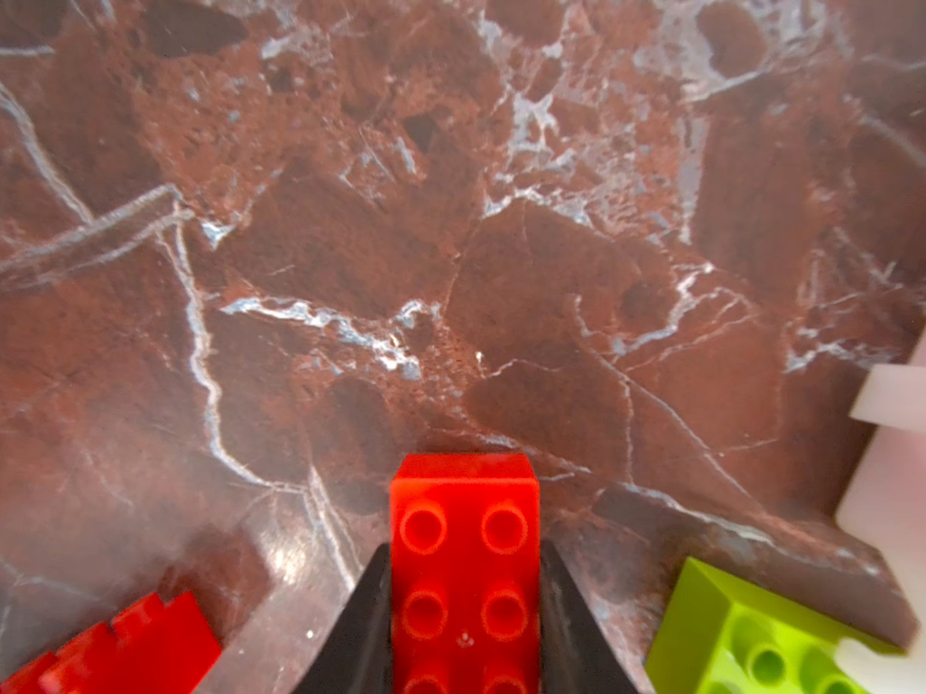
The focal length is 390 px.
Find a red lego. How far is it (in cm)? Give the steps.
Location: (465, 502)
Endpoints: (391, 574), (538, 573)
Size in pixels = √((538 − 391)² + (574 − 573)²) = 147 px
Real size ≈ 3.1 cm
Depth = focal length × real size ÷ size in pixels = 390 × 3.1 ÷ 147 = 8.2 cm
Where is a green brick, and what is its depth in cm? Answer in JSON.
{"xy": [739, 642], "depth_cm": 8.5}
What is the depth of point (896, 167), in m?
0.102
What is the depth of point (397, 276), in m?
0.105
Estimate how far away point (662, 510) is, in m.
0.104
